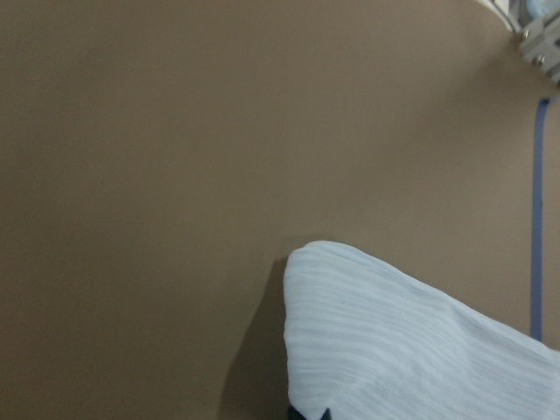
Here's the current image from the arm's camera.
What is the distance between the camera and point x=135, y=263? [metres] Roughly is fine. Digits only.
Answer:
0.17
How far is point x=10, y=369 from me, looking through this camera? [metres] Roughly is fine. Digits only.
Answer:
0.14
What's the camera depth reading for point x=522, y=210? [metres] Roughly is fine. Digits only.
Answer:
0.29
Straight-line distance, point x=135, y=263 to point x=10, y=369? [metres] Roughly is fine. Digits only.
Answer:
0.06
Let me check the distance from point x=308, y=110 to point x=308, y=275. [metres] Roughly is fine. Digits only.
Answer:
0.10
